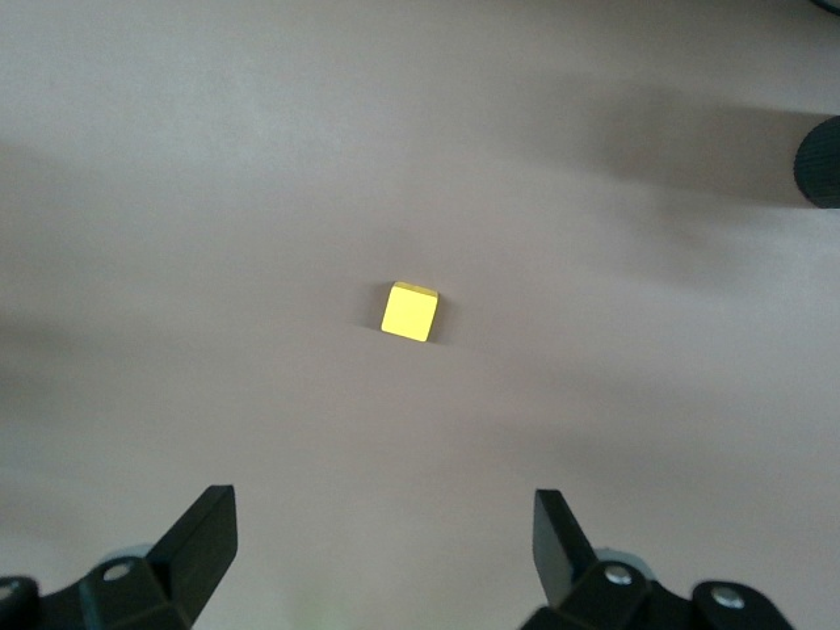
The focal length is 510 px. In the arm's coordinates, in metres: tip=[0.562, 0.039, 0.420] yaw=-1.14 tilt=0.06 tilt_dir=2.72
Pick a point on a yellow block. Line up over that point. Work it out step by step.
Yellow block: pixel (410, 311)
Spot straight below the gripper: (425, 318)
Gap right in the image ~ -0.016 m
Gap up in the image ~ 0.008 m
Image right, in the arm's axes = (cos(yaw), sin(yaw)) = (cos(-1.14), sin(-1.14)) = (0.418, -0.909)
Image up, in the arm's axes = (-sin(yaw), cos(yaw)) = (0.909, 0.418)
Move = gap right * image right + gap up * image up = -0.016 * (0.418, -0.909) + 0.008 * (0.909, 0.418) = (0.001, 0.018) m
Goal = tip + move = (0.562, 0.039) + (0.001, 0.018) = (0.563, 0.057) m
Distance to move = sqrt(0.001**2 + 0.018**2) = 0.018 m
Lined up already (within 0.02 m)? 0.018 < 0.02, so yes
